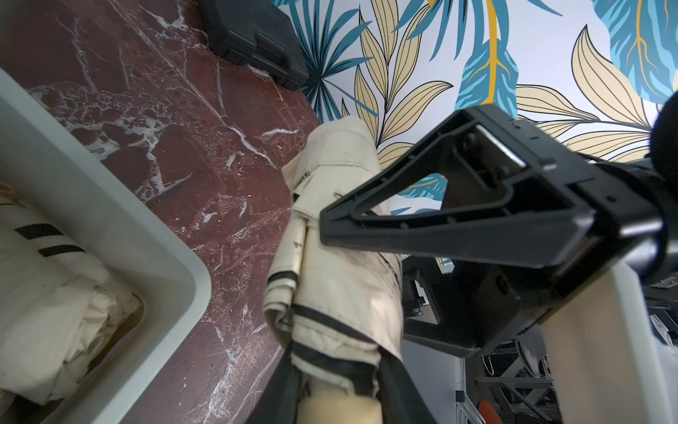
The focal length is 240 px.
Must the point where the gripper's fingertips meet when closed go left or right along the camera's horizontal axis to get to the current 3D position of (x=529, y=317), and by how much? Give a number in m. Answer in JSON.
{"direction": "right", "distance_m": 0.087}

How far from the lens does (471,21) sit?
516 millimetres

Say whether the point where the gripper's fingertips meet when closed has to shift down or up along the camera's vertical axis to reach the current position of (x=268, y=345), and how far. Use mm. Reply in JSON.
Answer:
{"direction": "down", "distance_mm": 141}

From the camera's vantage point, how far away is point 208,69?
453mm

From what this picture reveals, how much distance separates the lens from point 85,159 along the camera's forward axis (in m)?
0.159

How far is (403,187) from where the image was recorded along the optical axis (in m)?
0.107

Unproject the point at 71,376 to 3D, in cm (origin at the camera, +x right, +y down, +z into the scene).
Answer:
(-17.4, 10.1, 15.5)

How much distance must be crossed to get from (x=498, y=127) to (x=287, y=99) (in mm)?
610

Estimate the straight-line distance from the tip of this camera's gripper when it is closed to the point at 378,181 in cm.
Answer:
6.5

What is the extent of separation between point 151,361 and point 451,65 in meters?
0.702

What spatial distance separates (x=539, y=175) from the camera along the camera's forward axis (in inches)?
2.88

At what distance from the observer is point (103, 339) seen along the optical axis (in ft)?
0.567

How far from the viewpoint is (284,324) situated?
0.085 meters

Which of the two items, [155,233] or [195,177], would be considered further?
[195,177]

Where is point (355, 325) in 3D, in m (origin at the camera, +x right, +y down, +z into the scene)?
(0.005, 0.034, 0.076)

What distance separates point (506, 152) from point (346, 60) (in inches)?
26.71

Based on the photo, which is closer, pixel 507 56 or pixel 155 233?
pixel 155 233

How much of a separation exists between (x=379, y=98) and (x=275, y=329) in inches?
26.78

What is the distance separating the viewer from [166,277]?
0.198m

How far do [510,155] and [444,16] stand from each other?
61.7 cm

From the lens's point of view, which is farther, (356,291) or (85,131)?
(85,131)

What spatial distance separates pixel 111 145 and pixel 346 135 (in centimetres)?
32.8

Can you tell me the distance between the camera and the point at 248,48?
0.486 m

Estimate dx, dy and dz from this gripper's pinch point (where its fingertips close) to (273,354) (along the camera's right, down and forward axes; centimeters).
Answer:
(-9.9, 15.4, 26.7)

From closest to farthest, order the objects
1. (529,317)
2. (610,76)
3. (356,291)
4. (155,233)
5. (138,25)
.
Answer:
(356,291) → (529,317) → (155,233) → (138,25) → (610,76)

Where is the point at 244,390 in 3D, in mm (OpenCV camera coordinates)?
(-125, 224, 315)

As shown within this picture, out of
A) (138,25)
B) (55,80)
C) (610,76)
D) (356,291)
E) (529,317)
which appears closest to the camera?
(356,291)
